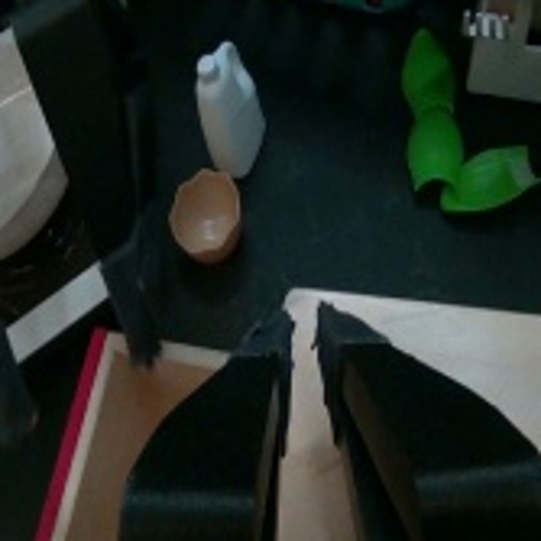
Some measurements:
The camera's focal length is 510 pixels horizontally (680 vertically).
range to the white bottle at (228, 108) - 0.289 meters
Distance (the green toy at (432, 147), the point at (387, 144)) - 0.033 meters
the point at (241, 264) depth - 0.302 meters
straight-line distance the white bottle at (228, 108) to the point at (367, 137) - 0.089 meters
measured depth of the green toy at (432, 147) - 0.286 meters
